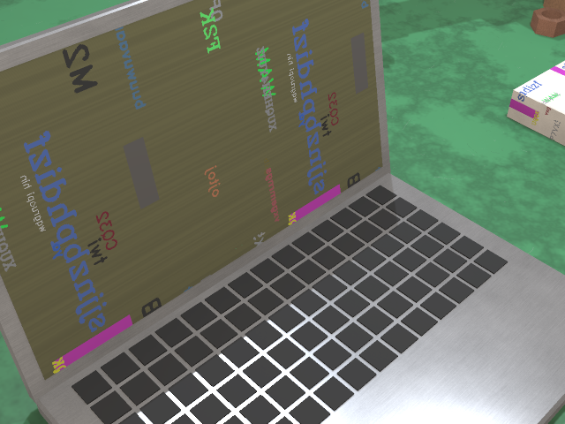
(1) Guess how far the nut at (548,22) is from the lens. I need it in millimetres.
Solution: 749 millimetres
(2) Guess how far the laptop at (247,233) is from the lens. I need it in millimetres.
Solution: 474 millimetres
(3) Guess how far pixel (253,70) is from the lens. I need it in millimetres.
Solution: 435 millimetres
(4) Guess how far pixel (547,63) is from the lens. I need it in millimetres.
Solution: 716 millimetres
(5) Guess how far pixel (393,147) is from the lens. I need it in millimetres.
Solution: 606 millimetres
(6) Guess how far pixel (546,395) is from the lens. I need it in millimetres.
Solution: 408 millimetres
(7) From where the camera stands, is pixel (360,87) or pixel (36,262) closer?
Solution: pixel (36,262)
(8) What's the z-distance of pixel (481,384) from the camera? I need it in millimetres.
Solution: 412 millimetres
